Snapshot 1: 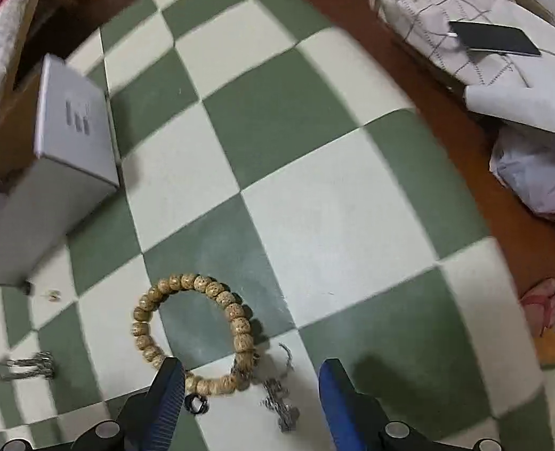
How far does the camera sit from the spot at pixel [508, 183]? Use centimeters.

~49.4cm

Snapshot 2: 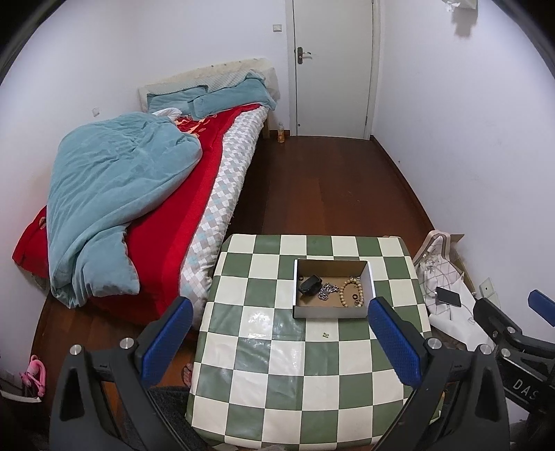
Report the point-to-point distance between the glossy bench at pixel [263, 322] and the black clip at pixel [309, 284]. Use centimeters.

~14.0cm

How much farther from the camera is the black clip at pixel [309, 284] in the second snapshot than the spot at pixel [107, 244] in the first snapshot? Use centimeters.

26.0cm

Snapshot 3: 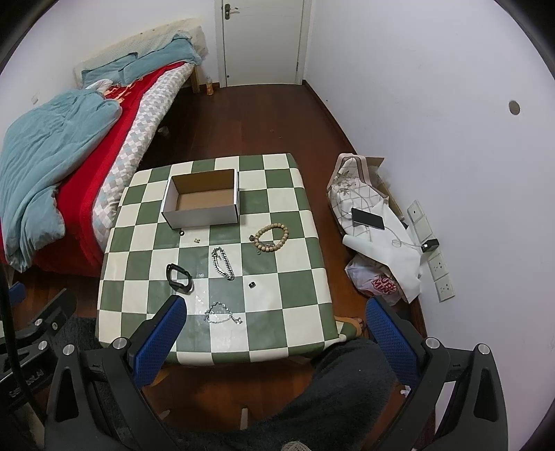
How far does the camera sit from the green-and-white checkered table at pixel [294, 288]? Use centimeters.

~45.0cm

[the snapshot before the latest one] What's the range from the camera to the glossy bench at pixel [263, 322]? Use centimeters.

~46.8cm

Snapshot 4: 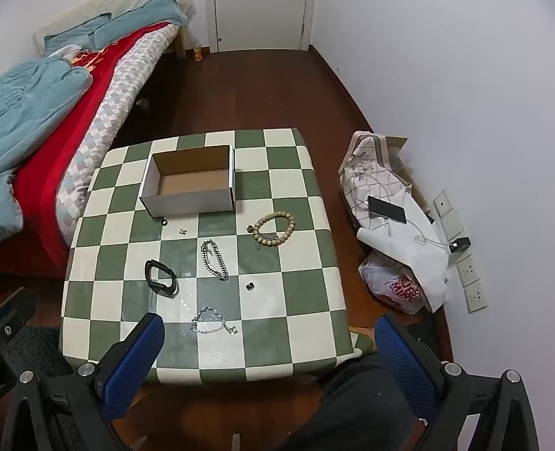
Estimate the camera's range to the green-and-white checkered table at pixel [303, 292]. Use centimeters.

~42.8cm

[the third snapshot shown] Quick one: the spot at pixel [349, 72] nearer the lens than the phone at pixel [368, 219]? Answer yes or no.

No

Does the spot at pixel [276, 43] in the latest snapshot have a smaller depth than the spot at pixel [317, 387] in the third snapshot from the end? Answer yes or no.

No

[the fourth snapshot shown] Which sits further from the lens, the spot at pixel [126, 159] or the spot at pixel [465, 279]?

The spot at pixel [465, 279]

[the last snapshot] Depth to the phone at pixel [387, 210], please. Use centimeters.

~83.5cm

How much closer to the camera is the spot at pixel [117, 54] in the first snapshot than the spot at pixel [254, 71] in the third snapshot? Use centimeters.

157.7cm

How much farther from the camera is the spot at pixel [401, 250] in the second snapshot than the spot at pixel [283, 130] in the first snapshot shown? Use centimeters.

40.3cm

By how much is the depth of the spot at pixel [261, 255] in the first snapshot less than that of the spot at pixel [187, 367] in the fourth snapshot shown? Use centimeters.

17.4cm

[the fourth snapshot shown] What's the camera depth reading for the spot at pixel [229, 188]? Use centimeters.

~44.6cm

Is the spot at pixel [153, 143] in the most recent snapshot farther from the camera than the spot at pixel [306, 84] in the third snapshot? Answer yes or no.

No

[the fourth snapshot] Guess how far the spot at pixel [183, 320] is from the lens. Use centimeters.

~38.7cm

